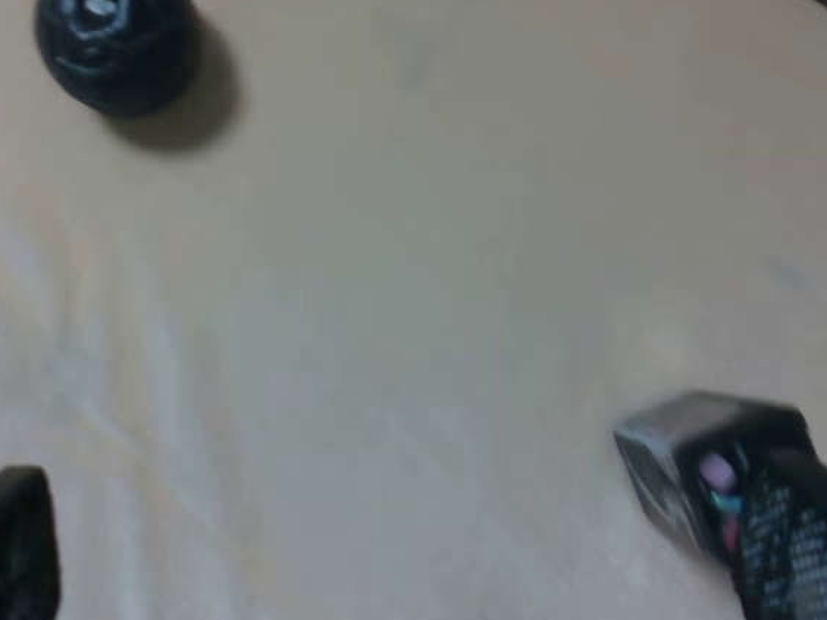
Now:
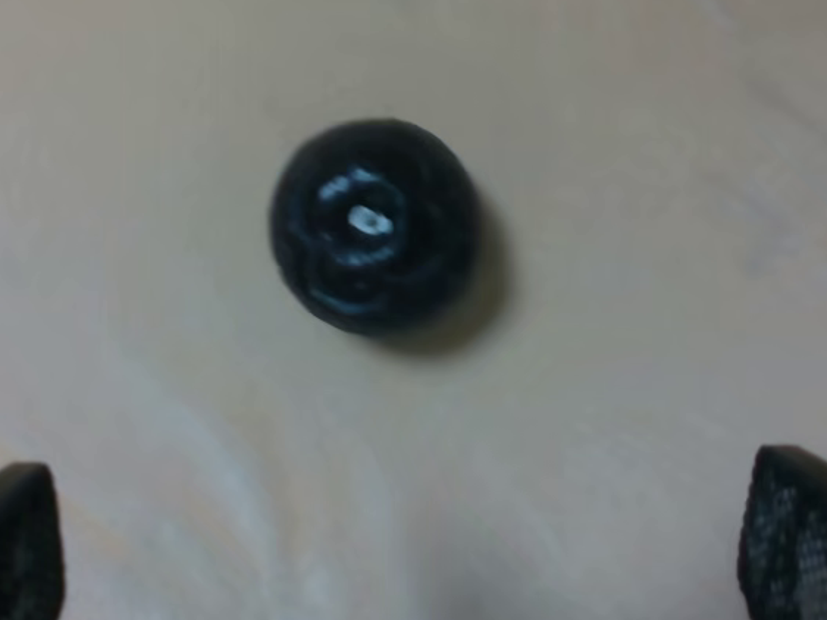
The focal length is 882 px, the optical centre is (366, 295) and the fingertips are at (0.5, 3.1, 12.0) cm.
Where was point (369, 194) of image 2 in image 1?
out of view
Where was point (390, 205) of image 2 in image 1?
out of view
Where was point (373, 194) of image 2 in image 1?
out of view
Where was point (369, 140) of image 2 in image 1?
out of view
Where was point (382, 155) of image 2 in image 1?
out of view
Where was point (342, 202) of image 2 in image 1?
out of view
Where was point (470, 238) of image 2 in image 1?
[180, 25]
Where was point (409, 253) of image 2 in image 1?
[129, 27]
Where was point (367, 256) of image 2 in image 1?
[100, 30]
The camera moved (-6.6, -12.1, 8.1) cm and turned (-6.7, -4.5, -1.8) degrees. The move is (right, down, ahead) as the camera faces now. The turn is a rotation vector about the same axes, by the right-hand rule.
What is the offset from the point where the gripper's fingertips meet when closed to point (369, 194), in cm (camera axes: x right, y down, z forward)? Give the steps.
Match in image 1: out of view, so can't triangulate
Depth ≈ 22.3 cm
Right of the camera = (x - centre x) × depth / focal length = (369 - 366) × 22.3 / 882 = 0.1 cm
Down from the camera = (y - centre y) × depth / focal length = (194 - 295) × 22.3 / 882 = -2.6 cm
From the fingertips = (right, down, depth) - fingertips = (0.1, -2.6, 22.3) - (0.5, 3.1, 12.0) = (-0.4, -5.7, 10.3) cm
Would the fingertips close on that exact spot? no
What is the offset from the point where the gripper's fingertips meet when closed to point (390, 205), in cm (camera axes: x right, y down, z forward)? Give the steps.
Match in image 1: out of view, so can't triangulate
Depth ≈ 22.3 cm
Right of the camera = (x - centre x) × depth / focal length = (390 - 366) × 22.3 / 882 = 0.6 cm
Down from the camera = (y - centre y) × depth / focal length = (205 - 295) × 22.3 / 882 = -2.3 cm
From the fingertips = (right, down, depth) - fingertips = (0.6, -2.3, 22.3) - (0.5, 3.1, 12.0) = (0.1, -5.4, 10.3) cm
Would the fingertips close on that exact spot? no
